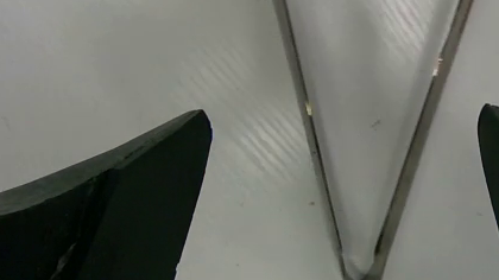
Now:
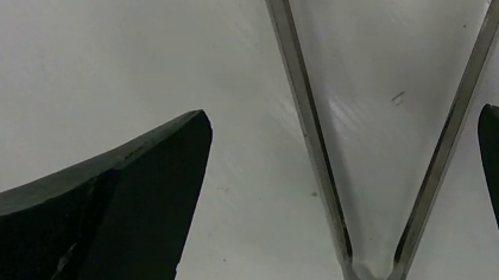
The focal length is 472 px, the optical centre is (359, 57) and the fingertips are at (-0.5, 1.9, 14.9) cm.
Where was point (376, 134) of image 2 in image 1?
[359, 152]
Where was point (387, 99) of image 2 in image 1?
[368, 125]
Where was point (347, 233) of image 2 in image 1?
[338, 233]
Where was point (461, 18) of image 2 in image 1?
[420, 65]
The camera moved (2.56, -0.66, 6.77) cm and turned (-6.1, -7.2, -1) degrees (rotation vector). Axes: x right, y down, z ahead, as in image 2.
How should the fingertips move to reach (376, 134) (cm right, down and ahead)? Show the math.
Match in image 1: (359, 152)
Lens distortion: small
Corrected for the turn = (359, 152) rotated by (6.1, 7.2, 1) degrees = (417, 102)
Parallax in x = 417 − 376 = 41 px
Pixels from centre = 417 − 359 = 58 px
Depth = (focal length × move right − pixels from centre × move ahead) ÷ parallax = (472 × 2.56 − 58 × 6.77) ÷ 41 = (1208.32 − 392.66) ÷ 41 = 815.66 ÷ 41 = 19.9 cm
Right of the camera = (x − centre x) × depth ÷ focal length = (376 − 359) × 19.9 ÷ 472 = 0.7 cm
Down from the camera = (y − centre y) × depth ÷ focal length = (134 − 57) × 19.9 ÷ 472 = 3.2 cm
From the fingertips = (right, down, depth) − fingertips = (0.7, 3.2, 19.9) − (-0.5, 1.9, 14.9) = (1.2, 1.3, 5.0) cm
Would closing now pinch that exact spot? no
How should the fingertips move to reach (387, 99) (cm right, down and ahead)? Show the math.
Match in image 1: (368, 125)
Lens distortion: small
Corrected for the turn = (368, 125) rotated by (6.1, 7.2, 1) degrees = (427, 75)
Parallax in x = 427 − 387 = 40 px
Pixels from centre = 427 − 359 = 68 px
Depth = (focal length × move right − pixels from centre × move ahead) ÷ parallax = (472 × 2.56 − 68 × 6.77) ÷ 40 = (1208.32 − 460.36) ÷ 40 = 747.96 ÷ 40 = 18.7 cm
Right of the camera = (x − centre x) × depth ÷ focal length = (387 − 359) × 18.7 ÷ 472 = 1.1 cm
Down from the camera = (y − centre y) × depth ÷ focal length = (99 − 57) × 18.7 ÷ 472 = 1.7 cm
From the fingertips = (right, down, depth) − fingertips = (1.1, 1.7, 18.7) − (-0.5, 1.9, 14.9) = (1.6, -0.2, 3.8) cm
Would closing now pinch that exact spot? no
